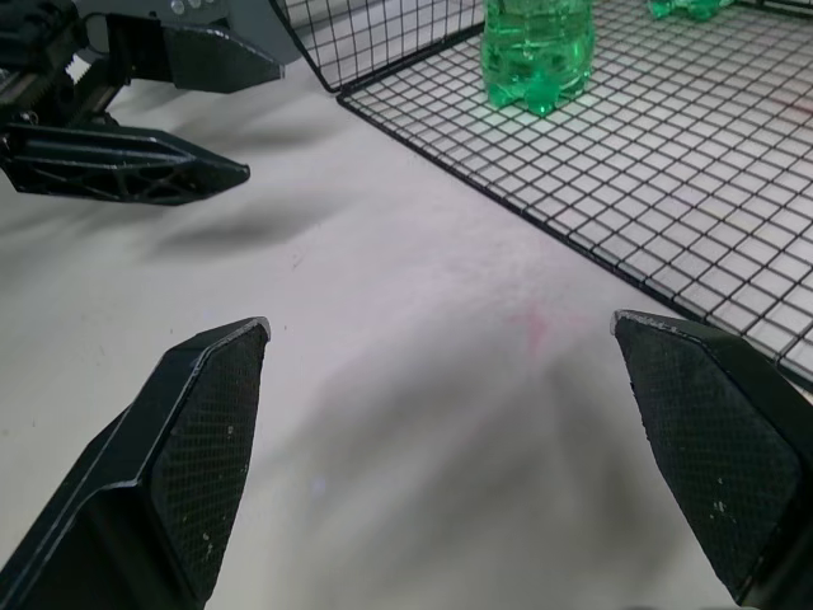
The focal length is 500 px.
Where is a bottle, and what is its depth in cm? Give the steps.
Position in the image: (537, 41)
Edge pixels: (482, 57), (591, 57)
Size in pixels = 591 - 482 = 109 px
Actual size: about 5.8 cm
Depth = focal length * actual size / size in pixels = 500 * 5.8 / 109 = 26.6 cm
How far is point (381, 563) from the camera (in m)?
0.134
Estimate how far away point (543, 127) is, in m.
0.273
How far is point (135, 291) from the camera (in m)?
0.222
